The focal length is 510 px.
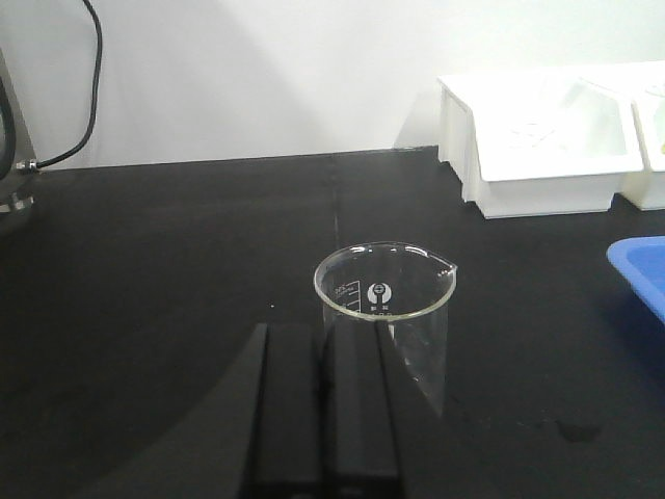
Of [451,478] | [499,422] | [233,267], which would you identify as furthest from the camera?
[233,267]

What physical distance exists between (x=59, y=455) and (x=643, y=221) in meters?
0.547

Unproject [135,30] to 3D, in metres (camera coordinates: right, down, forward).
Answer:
(-0.267, -0.275, 0.716)

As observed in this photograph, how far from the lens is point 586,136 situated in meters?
0.571

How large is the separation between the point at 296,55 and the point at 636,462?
2.041 feet

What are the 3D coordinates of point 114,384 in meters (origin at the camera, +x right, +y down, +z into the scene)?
(-0.150, 0.110, 0.363)

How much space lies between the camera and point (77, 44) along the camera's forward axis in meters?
0.721

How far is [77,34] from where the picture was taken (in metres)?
0.716

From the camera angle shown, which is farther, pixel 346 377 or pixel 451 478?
pixel 346 377

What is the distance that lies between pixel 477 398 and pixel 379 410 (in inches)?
10.89

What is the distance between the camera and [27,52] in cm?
72.5

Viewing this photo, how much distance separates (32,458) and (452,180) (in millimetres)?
526

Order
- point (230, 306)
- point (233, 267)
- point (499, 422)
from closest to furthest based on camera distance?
point (499, 422) → point (230, 306) → point (233, 267)

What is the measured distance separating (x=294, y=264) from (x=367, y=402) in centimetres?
41.3

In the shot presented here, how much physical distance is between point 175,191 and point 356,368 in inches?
24.80

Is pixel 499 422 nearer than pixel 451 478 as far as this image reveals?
No

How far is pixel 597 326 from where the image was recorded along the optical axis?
0.385 metres

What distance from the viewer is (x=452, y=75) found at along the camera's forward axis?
2.443 ft

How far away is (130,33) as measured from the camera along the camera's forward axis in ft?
2.355

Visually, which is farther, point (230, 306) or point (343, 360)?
point (230, 306)

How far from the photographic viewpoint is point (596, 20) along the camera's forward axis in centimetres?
71.4

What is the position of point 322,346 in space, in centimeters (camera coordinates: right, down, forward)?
(-0.1, 2.4, 10.5)

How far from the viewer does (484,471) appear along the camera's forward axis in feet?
0.934
